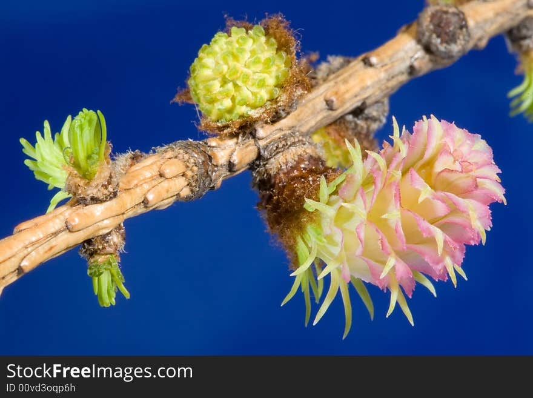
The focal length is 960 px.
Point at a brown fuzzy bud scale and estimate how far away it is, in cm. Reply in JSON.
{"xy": [289, 186], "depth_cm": 6.9}
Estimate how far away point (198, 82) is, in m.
0.07
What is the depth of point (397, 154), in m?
0.06
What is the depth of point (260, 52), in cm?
6.8
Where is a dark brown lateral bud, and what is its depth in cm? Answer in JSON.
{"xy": [443, 31], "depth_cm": 8.0}
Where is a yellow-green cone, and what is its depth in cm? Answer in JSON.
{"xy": [237, 73], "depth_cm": 6.7}
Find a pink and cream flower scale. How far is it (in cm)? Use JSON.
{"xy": [399, 216], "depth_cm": 6.1}
